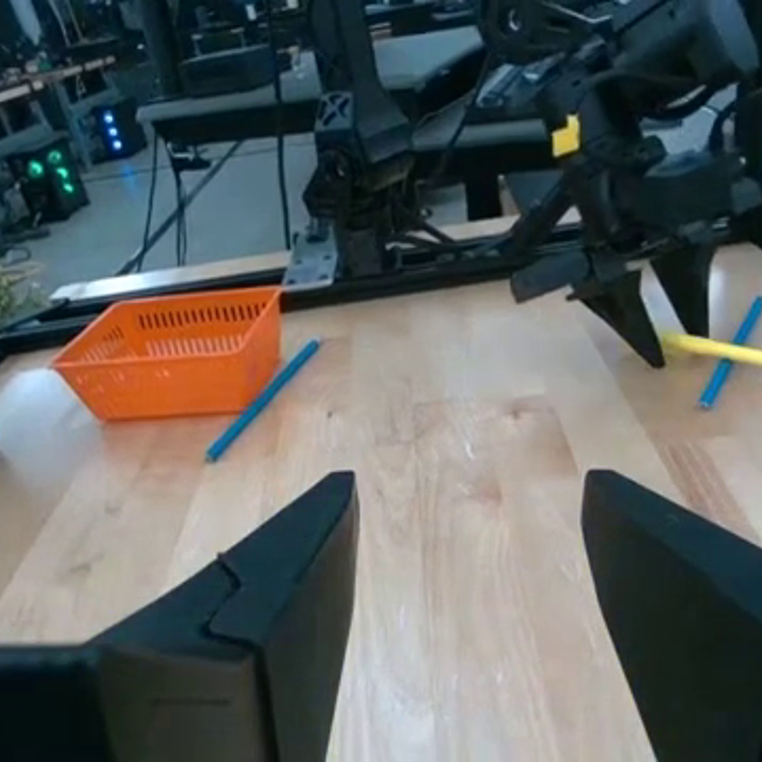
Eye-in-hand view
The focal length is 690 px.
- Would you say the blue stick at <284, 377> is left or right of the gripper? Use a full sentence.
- Relative to my fingers, the blue stick at <284, 377> is on my left.
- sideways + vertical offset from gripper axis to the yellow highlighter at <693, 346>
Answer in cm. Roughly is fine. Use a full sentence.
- To center the yellow highlighter at <693, 346> on the tool axis, the gripper moves 18 centimetres right and 8 centimetres down.
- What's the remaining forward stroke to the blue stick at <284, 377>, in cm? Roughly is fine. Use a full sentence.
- The forward distance from the fingertips along the gripper's axis to the blue stick at <284, 377> is 41 centimetres.
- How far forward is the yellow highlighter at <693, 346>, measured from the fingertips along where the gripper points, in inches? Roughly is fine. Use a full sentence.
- In the pointing direction, the distance still to close between the jaws and the yellow highlighter at <693, 346> is 14 inches.
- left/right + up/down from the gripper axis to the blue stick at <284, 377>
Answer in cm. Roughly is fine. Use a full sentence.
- To line the gripper up with the blue stick at <284, 377> in its own frame, it should move 11 centimetres left and 12 centimetres down.
